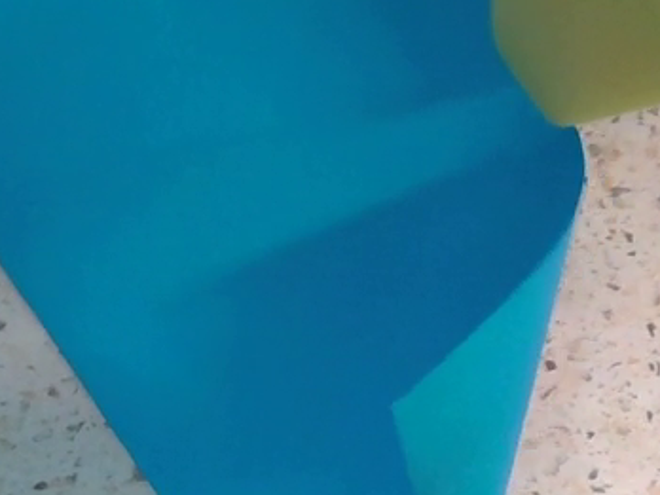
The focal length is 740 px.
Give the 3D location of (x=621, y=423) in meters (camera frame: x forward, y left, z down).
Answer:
(0.134, -0.056, 0.034)

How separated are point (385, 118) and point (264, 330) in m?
0.047

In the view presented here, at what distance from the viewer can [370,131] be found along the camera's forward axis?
5.68 inches

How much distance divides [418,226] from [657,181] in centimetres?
5.1

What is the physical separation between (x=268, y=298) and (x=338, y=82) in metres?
0.044

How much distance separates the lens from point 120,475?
0.132 meters

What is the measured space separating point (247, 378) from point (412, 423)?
0.031m

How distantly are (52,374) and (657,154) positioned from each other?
0.406ft

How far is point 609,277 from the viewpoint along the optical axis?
141 millimetres

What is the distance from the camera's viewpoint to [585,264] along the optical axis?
14.1cm

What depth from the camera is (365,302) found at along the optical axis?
5.40 inches

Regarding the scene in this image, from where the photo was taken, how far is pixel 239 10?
14.9 centimetres

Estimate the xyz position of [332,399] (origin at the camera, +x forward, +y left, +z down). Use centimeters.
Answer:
(13.3, -0.1, 2.8)

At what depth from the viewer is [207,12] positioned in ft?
0.488

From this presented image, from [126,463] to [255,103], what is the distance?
0.230 feet

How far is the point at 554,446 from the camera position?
13.4 cm

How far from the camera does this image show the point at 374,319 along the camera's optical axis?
0.136 m

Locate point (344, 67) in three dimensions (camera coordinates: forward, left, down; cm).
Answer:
(14.7, -0.3, -3.4)
